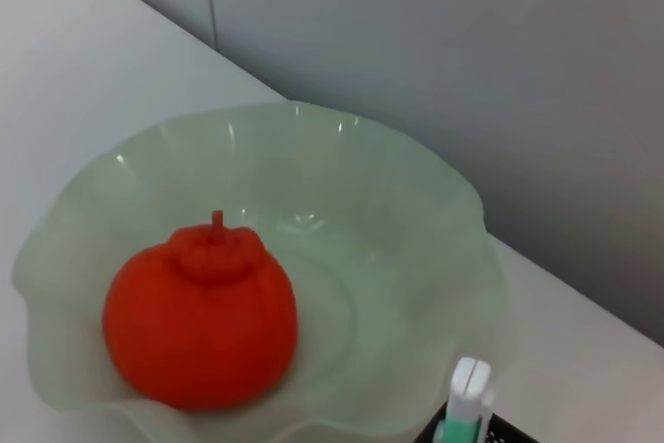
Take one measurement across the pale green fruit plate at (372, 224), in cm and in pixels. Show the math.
Actual span ~ 20.8 cm
Opposite edges: (29, 333), (484, 231)
Span in pixels = sqrt((484 - 29)**2 + (333 - 231)**2) = 466 px
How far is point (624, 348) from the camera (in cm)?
36.6
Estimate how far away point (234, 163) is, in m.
0.413
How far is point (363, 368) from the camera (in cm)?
35.5
